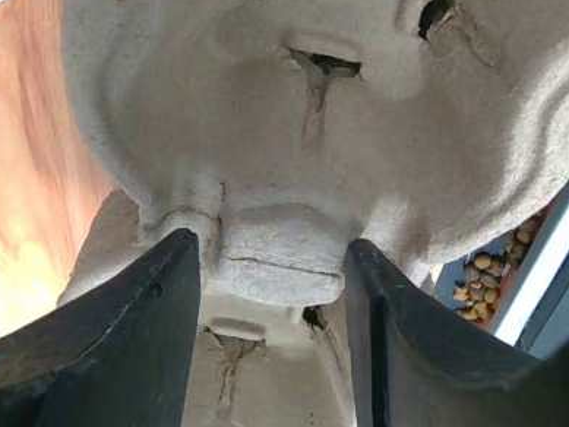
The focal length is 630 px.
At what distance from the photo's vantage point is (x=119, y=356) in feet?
0.284

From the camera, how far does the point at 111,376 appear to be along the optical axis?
3.30 inches

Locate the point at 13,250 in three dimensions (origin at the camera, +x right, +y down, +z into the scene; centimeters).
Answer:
(-11.6, 1.6, 27.2)

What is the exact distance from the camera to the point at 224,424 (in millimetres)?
208

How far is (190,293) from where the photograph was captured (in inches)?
5.49

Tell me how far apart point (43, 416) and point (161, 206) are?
0.263ft

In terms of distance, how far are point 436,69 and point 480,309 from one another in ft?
0.554

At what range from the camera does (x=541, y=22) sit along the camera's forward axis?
114 mm

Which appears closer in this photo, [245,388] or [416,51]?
[416,51]

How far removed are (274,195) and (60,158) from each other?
0.420 feet

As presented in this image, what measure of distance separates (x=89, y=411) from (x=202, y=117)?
0.264 feet

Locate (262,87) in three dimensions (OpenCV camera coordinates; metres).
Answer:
(-0.005, -0.031, 0.150)

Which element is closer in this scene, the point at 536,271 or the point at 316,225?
the point at 316,225

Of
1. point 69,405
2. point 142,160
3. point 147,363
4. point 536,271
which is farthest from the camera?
point 536,271

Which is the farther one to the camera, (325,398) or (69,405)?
(325,398)

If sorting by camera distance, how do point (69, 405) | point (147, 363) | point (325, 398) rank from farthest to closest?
point (325, 398) → point (147, 363) → point (69, 405)

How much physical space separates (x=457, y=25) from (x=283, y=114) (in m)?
0.045

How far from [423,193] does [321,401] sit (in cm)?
9.7

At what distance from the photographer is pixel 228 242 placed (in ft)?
0.469

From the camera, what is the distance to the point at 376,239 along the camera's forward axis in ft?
0.470

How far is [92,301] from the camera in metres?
0.101

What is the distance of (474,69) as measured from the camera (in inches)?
5.24

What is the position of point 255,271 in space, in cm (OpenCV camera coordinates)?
(-0.7, 1.3, 14.8)
